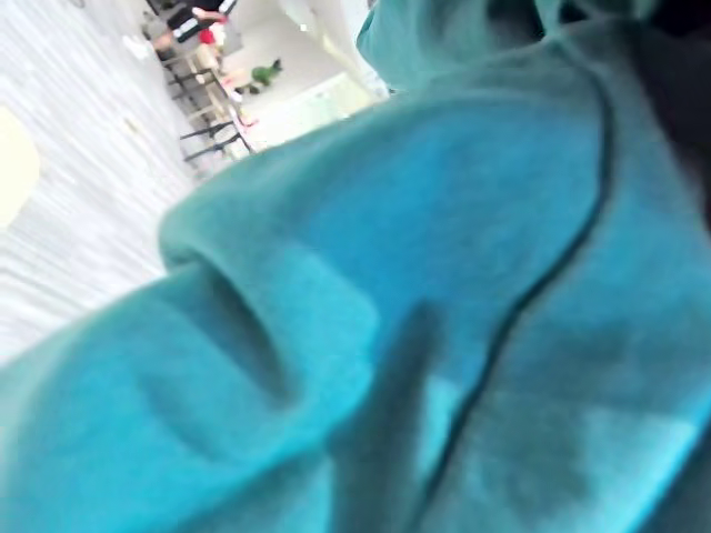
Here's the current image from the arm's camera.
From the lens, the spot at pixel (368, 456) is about 6.2cm away.
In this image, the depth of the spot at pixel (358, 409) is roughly 6.1cm.
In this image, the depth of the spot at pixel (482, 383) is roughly 6.0cm.
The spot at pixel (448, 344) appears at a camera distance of 6.1cm.
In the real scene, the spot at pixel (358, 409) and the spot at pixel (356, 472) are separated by 1.5cm, point to point.
